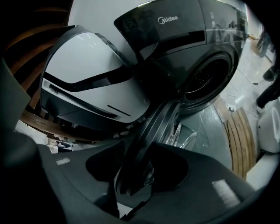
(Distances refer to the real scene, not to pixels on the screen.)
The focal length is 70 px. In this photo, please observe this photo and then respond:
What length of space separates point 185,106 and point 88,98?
651 mm

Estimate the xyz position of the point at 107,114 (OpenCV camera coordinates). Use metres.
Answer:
(-0.243, 0.035, 0.482)

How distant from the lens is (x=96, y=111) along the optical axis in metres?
0.419

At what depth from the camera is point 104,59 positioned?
0.260 m

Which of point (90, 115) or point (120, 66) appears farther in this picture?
point (90, 115)

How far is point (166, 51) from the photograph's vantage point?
13.4 centimetres

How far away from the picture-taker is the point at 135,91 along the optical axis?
467mm

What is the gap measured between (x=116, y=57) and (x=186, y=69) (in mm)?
371

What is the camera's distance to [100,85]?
0.312 meters

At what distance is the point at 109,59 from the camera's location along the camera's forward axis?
0.280m

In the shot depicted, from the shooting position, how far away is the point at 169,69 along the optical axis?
180 millimetres

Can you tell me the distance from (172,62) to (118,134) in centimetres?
98.5

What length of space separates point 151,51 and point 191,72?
16.8cm

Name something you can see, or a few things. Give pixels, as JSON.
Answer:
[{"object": "washing machine", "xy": [205, 52]}, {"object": "door", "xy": [163, 120]}]

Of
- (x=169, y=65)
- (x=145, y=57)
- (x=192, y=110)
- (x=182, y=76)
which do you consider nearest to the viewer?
(x=145, y=57)

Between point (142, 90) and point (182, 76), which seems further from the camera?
point (142, 90)

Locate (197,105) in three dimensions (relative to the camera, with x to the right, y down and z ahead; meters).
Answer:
(0.486, -0.043, 0.443)

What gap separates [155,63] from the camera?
6.51 inches
